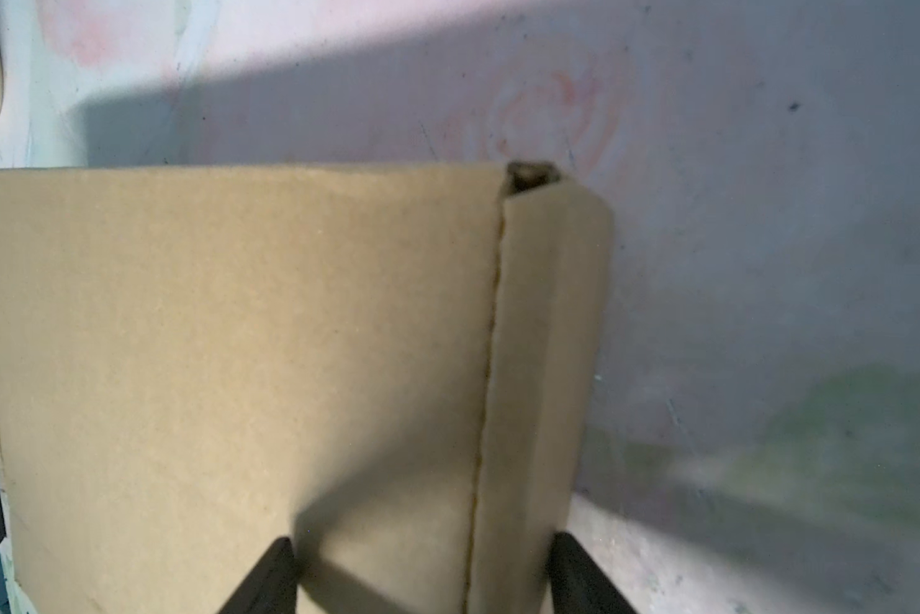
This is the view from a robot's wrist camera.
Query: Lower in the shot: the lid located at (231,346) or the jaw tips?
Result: the jaw tips
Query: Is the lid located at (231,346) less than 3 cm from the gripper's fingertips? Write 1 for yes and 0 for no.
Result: 0
